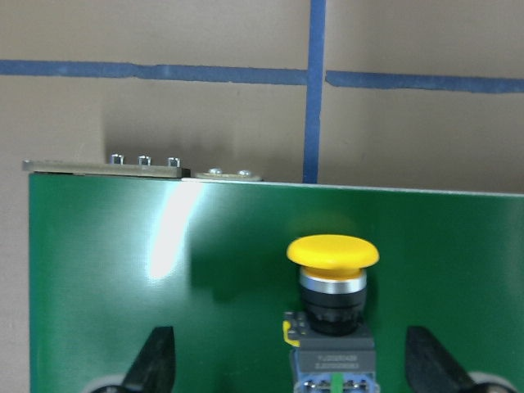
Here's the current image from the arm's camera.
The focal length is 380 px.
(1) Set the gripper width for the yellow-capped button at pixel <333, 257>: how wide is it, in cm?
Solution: Somewhere near 2.2 cm.
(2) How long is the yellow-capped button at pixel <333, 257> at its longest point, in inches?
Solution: 1.7 in or so.
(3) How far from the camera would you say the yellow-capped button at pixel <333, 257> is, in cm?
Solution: 17.6 cm, roughly.
